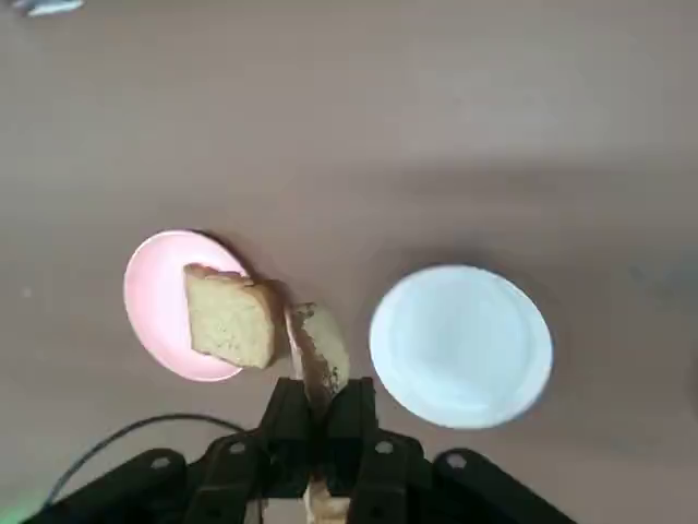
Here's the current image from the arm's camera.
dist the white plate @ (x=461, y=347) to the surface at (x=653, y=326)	180 millimeters.
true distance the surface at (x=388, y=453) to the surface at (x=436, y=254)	354 millimeters.
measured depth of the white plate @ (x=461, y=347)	453 millimeters.
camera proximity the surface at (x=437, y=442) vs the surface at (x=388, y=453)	The surface at (x=388, y=453).
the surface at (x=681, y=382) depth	402 millimeters.
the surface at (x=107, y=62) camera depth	494 millimeters.
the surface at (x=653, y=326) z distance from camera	396 millimeters.
